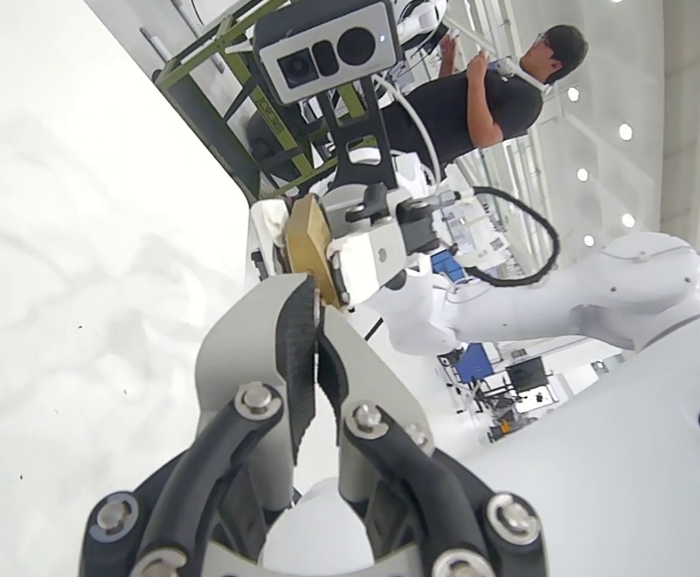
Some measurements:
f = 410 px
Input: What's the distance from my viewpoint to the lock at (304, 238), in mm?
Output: Around 130 millimeters
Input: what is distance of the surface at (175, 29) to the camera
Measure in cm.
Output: Around 228.9 centimeters
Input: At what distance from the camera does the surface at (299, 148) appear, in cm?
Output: Around 184.1 centimeters
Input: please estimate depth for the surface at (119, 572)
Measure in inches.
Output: Around 2.4 inches
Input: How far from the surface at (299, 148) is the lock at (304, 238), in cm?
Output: Around 182.8 centimeters
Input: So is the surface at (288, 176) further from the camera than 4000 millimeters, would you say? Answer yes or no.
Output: No
